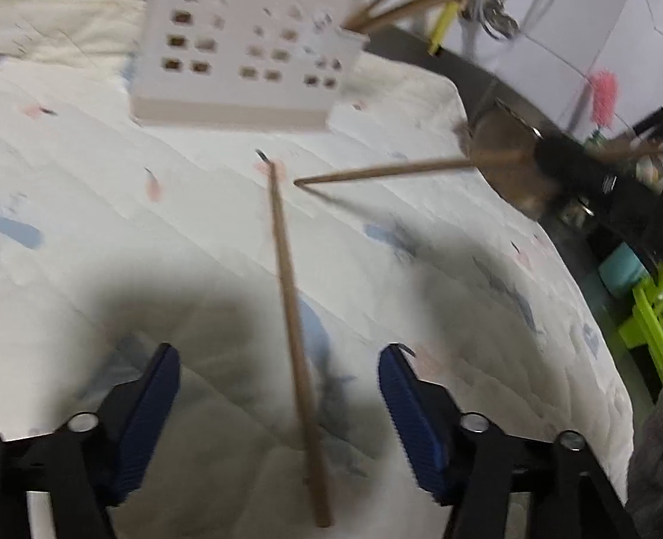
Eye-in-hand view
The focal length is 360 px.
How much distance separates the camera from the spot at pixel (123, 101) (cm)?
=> Around 25.1 centimeters.
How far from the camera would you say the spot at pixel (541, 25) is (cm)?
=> Its depth is about 46.7 centimeters.
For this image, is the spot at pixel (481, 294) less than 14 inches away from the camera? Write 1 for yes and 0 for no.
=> 1
